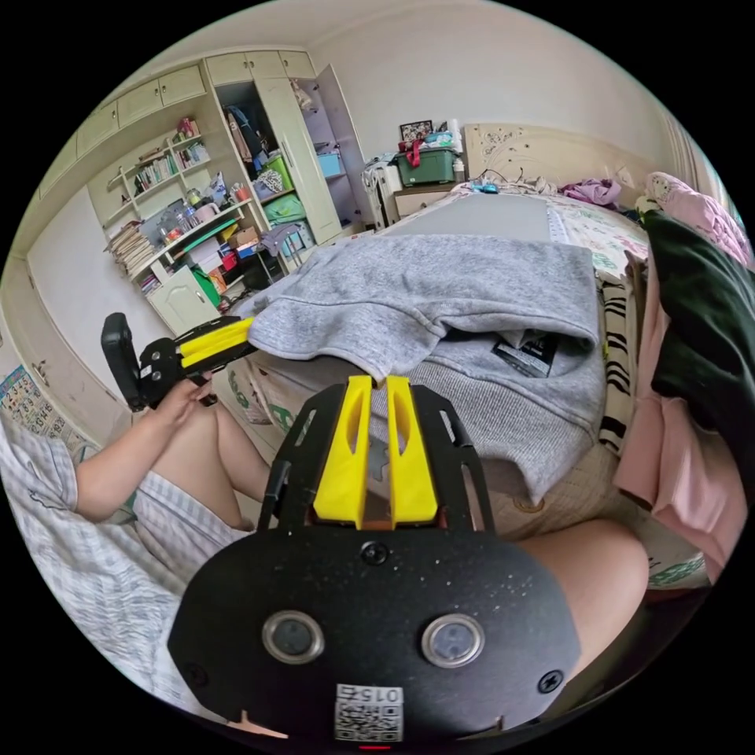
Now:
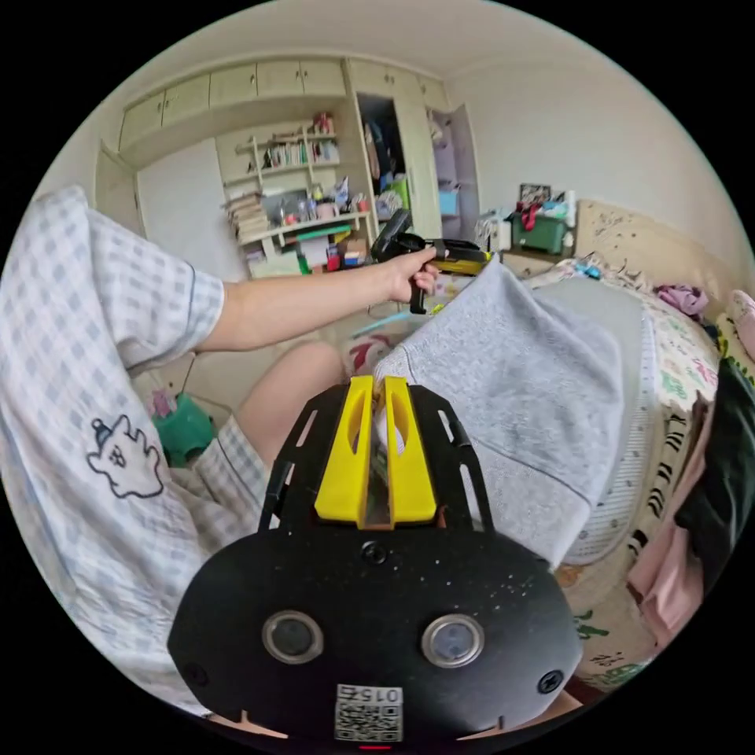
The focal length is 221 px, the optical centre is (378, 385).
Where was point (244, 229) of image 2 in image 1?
[131, 263]
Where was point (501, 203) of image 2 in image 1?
[383, 149]
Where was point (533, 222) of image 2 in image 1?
[419, 157]
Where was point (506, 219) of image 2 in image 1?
[391, 162]
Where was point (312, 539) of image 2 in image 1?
on the gripper
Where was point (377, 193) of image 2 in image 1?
[254, 177]
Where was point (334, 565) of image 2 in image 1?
on the gripper
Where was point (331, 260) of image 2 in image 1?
[226, 259]
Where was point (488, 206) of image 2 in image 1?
[370, 155]
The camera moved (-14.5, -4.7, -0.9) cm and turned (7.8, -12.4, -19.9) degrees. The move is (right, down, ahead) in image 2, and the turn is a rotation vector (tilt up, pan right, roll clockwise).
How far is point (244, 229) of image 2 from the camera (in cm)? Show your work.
Same point in image 1: (131, 263)
Lens distortion: too large to triangulate
Depth by eye ≈ 140.9 cm
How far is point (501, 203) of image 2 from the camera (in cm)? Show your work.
Same point in image 1: (383, 149)
Lens distortion: too large to triangulate
Depth by eye ≈ 172.3 cm
